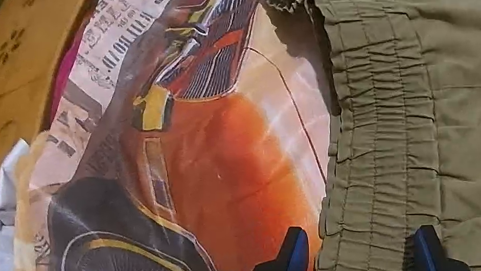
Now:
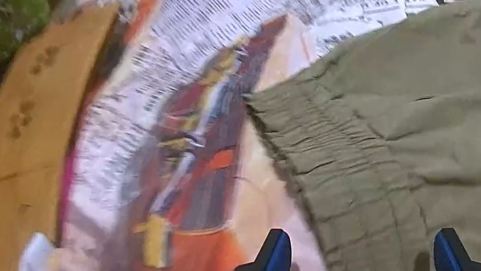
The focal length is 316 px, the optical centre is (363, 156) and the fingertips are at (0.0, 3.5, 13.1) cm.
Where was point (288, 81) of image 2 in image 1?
out of view
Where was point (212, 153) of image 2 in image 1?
[218, 37]
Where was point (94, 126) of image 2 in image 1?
[102, 13]
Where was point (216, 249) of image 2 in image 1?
[220, 111]
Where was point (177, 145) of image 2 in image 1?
[183, 32]
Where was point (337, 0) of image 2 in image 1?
out of view
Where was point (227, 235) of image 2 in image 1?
[232, 98]
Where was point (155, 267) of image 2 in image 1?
[152, 130]
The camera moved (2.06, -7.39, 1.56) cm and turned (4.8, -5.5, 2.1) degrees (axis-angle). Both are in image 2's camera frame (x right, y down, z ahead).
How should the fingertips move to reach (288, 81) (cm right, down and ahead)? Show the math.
Same point in image 1: out of view, so can't triangulate
Depth ~ 20.1 cm
Right of the camera ~ -5.0 cm
Down from the camera ~ -5.0 cm
From the fingertips = (right, down, depth) - fingertips = (-5.0, -5.0, 20.1) - (0.0, 3.5, 13.1) = (-5.0, -8.5, 7.0) cm
If I closed now, would that point be between the fingertips? no
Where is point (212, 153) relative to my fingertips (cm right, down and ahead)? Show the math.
Same point in image 1: (218, 37)
Lens distortion: too large to triangulate
Depth ~ 23.6 cm
Right of the camera ~ -12.2 cm
Down from the camera ~ -0.2 cm
From the fingertips = (right, down, depth) - fingertips = (-12.2, -0.2, 23.6) - (0.0, 3.5, 13.1) = (-12.2, -3.7, 10.5) cm
If I closed now, would that point be between the fingertips? no
